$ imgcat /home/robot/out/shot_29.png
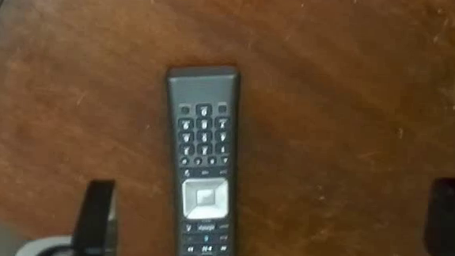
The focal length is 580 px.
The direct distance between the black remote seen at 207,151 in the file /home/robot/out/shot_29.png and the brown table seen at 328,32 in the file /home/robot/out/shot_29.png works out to 12.1cm.
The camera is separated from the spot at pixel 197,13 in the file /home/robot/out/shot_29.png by 40.6cm.
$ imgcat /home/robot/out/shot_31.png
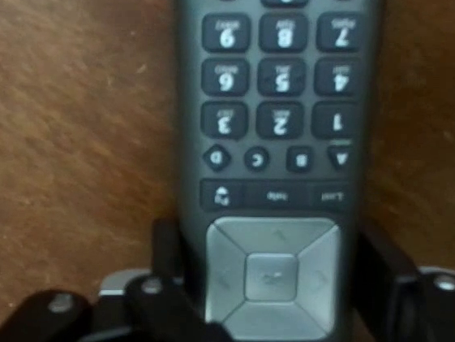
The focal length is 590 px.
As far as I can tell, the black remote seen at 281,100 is 14.2cm from the camera.
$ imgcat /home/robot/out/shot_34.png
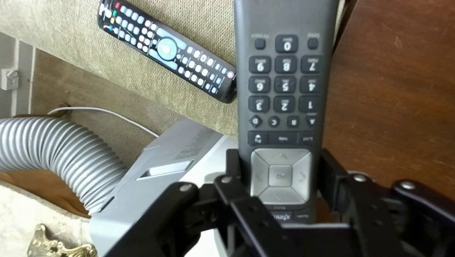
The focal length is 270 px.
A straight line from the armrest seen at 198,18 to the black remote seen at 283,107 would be 25.7cm long.
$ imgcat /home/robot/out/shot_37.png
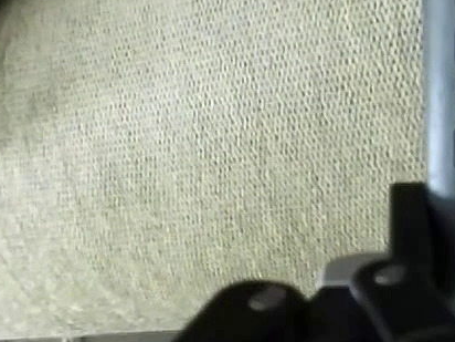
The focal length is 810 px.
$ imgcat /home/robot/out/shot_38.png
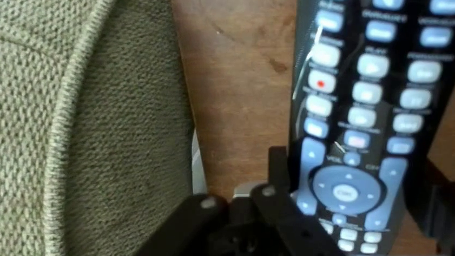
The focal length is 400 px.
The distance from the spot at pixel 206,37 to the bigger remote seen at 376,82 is 14.8cm.
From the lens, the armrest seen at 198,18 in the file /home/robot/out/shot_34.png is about 35.0cm away.
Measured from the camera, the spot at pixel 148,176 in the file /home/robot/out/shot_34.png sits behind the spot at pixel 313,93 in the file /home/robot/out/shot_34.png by 41.7cm.
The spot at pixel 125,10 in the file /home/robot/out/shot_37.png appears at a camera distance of 43.8cm.
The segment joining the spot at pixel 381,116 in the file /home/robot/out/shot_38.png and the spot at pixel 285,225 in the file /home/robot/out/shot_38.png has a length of 4.7cm.
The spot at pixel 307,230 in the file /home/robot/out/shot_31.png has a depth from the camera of 15.2cm.
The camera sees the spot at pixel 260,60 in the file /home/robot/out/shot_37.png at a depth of 38.2cm.
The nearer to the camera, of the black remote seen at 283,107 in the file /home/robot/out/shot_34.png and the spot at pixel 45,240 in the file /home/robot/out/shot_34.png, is the black remote seen at 283,107 in the file /home/robot/out/shot_34.png.
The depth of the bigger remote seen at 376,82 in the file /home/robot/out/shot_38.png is 11.1cm.
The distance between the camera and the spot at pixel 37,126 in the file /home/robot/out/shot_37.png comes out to 47.3cm.
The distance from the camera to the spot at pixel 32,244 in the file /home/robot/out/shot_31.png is 17.4cm.
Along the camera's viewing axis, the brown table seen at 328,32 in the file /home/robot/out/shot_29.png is 41.9cm out.
